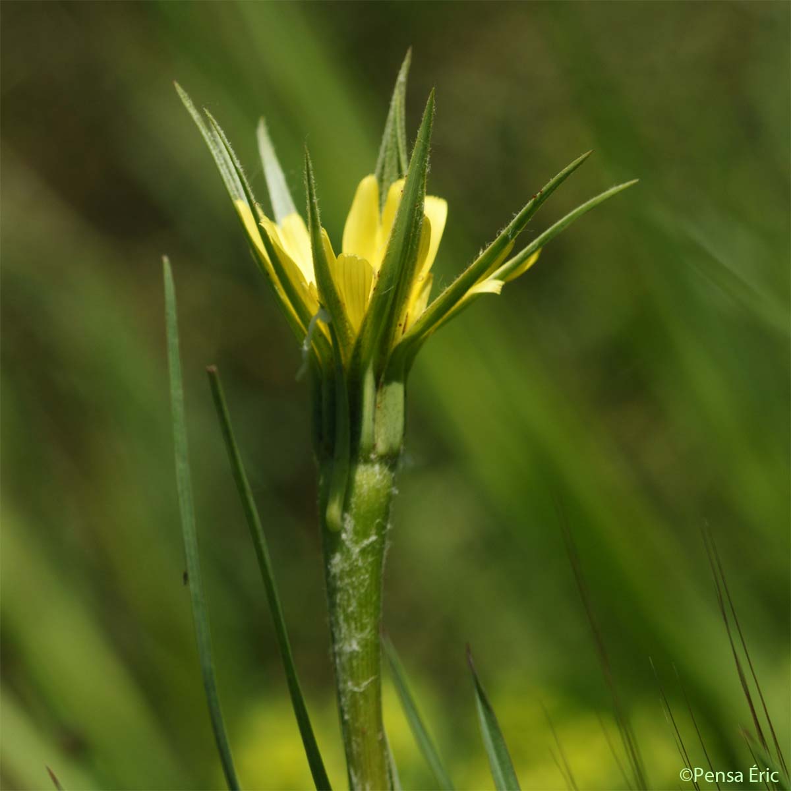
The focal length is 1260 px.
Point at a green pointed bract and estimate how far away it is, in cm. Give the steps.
Position in the image: (398, 254)
Opposite edges: (376, 373), (434, 93)
Size in pixels = √((434 - 376)² + (373 - 93)²) = 286 px
Actual size ≈ 2.9 cm
Depth = focal length · actual size / size in pixels = 1260 · 2.9 / 286 = 12.8 cm
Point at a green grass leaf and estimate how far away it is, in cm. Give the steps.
Position in the image: (266, 581)
Opposite edges: (209, 365), (323, 786)
Size in pixels = √((323 - 209)² + (786 - 365)²) = 436 px
Actual size ≈ 4.1 cm
Depth = focal length · actual size / size in pixels = 1260 · 4.1 / 436 = 11.8 cm
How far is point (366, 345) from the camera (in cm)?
13.3
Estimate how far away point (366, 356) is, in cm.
13.3
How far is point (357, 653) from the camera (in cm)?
13.2
